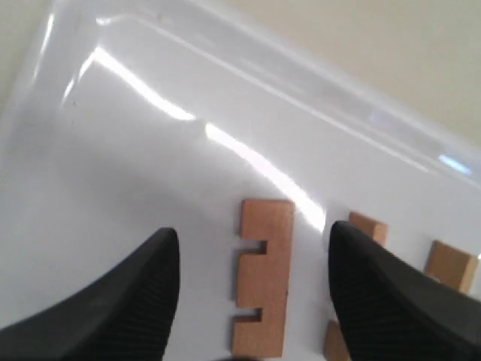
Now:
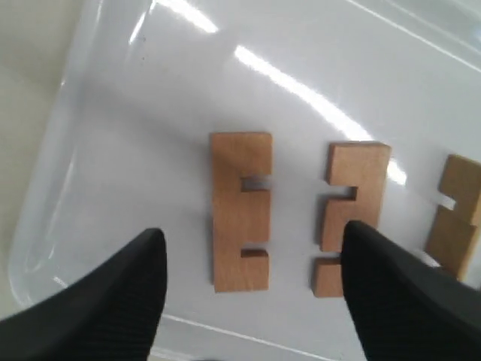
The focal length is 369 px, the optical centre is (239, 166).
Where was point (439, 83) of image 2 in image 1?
[333, 151]
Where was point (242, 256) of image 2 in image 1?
hidden
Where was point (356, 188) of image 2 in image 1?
[266, 242]
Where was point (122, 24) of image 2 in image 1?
[54, 92]
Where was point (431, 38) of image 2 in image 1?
[322, 114]
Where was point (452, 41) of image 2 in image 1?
[339, 117]
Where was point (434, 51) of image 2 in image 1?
[325, 124]
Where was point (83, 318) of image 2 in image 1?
on the gripper
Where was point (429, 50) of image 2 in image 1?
[321, 123]
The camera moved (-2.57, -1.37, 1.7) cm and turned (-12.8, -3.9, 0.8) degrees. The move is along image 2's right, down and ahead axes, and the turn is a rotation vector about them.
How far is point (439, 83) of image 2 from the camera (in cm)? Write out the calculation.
Same point in image 1: (333, 151)
Lens distortion: small
Corrected for the turn = (333, 151) rotated by (12.8, 3.9, -0.8) degrees = (363, 63)
Disparity in x = 363 − 439 = -76 px
Pixels from centre = 363 − 239 = 124 px
Depth = (focal length × move right − pixels from centre × move ahead) ÷ disparity = (369 × (-2.57) − 124 × 1.7) ÷ (-76) = (-948.33 − 210.8) ÷ (-76) = -1159.13 ÷ (-76) = 15.3 cm
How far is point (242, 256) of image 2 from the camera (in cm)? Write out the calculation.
Same point in image 1: hidden, so can't triangulate
Depth by eye ≈ 16.7 cm
